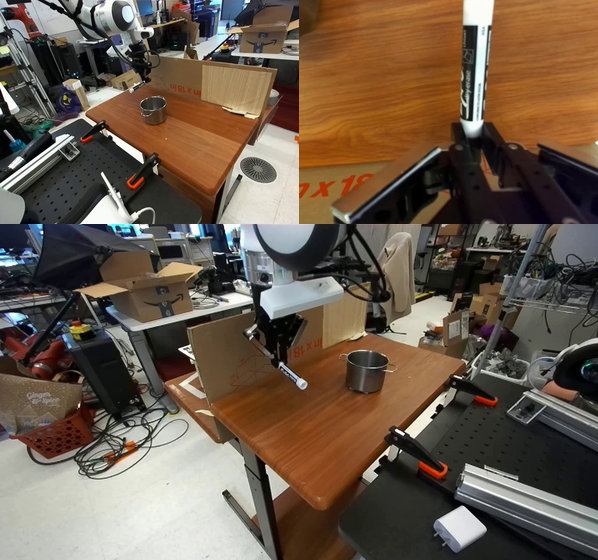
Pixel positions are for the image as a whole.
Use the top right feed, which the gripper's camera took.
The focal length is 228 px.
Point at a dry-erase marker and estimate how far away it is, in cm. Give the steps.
Position in the image: (476, 70)
Edge pixels: (462, 68), (487, 69)
Apparent span = √((487 − 462)² + (69 − 68)²) = 25 px
Real span ≈ 1.5 cm
Depth = focal length × real span ÷ apparent span = 228 × 1.5 ÷ 25 = 13.7 cm
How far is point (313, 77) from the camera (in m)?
0.237
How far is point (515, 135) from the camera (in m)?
0.261
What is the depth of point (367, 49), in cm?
22.1
